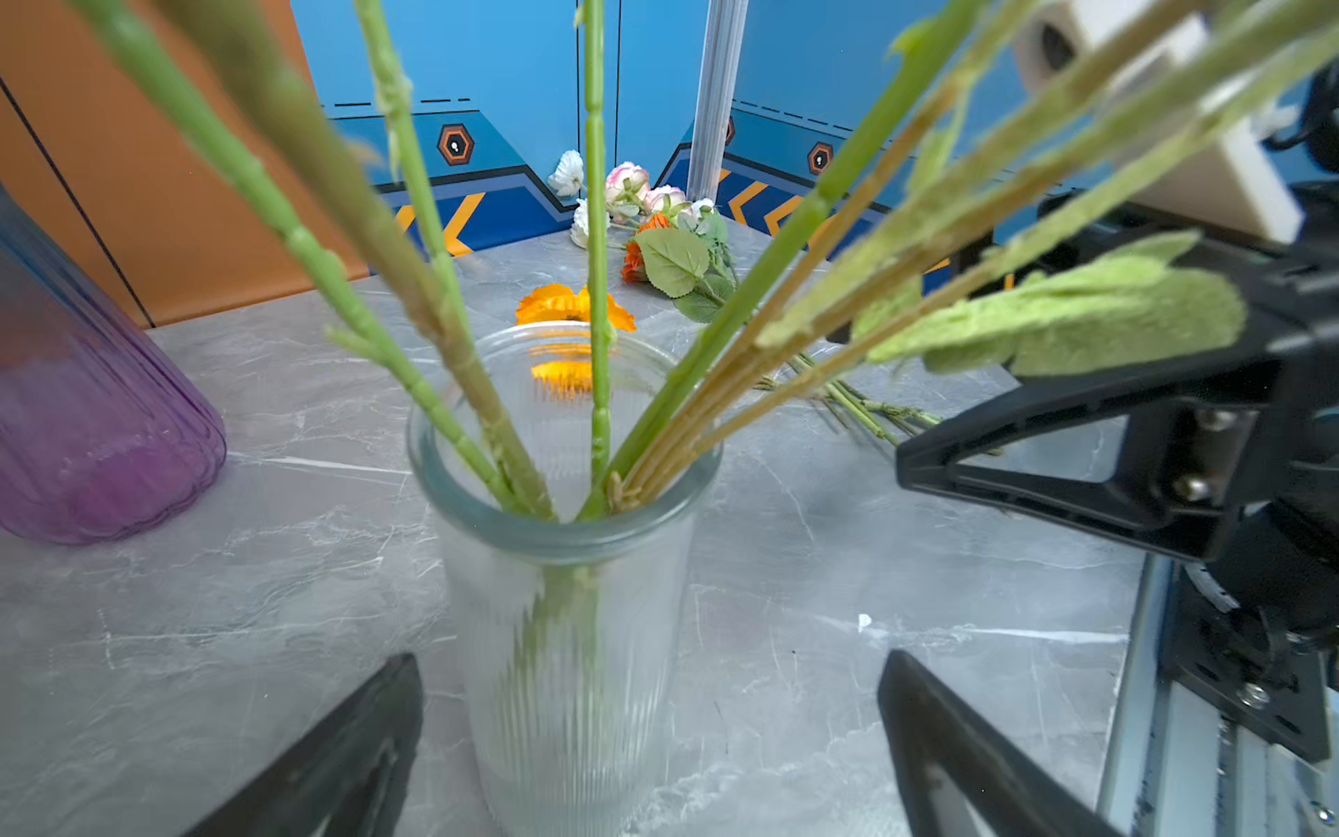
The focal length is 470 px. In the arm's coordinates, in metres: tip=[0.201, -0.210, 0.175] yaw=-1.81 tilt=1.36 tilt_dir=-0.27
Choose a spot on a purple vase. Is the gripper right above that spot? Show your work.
Purple vase: at (114, 448)
Spot straight below the gripper: below the picture
Gap right in the picture ≈ -0.293 m
Gap up in the picture ≈ 0.158 m
Picture right, in the arm's axes = (cos(yaw), sin(yaw)) = (cos(-1.81), sin(-1.81)) = (-0.237, -0.972)
Picture up, in the arm's axes = (-sin(yaw), cos(yaw)) = (0.972, -0.237)
Move = gap right · picture right + gap up · picture up = -0.293 · (-0.237, -0.972) + 0.158 · (0.972, -0.237) = (0.223, 0.247) m
Goal = tip + move = (0.201, -0.210) + (0.223, 0.247) = (0.424, 0.037) m
Distance to move = √(0.223² + 0.247²) = 0.333 m
Lined up (within 0.02 m)? 0.333 ≥ 0.02, so no
